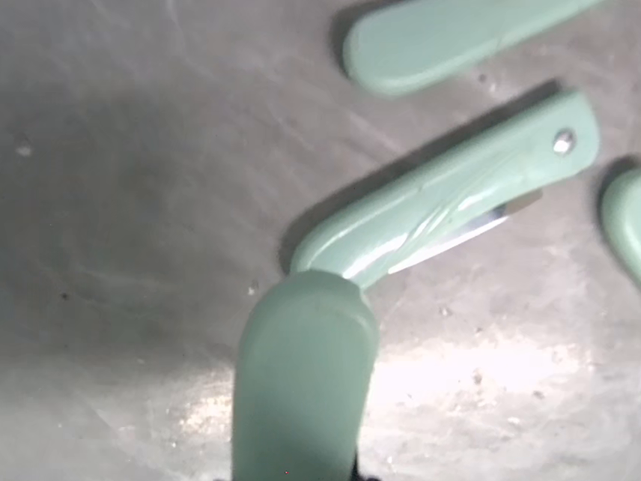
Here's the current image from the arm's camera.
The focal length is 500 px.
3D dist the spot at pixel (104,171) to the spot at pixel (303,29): 69 mm
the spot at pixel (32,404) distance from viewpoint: 150 mm
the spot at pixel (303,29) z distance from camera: 142 mm
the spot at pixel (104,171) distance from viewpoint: 142 mm
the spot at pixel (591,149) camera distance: 150 mm
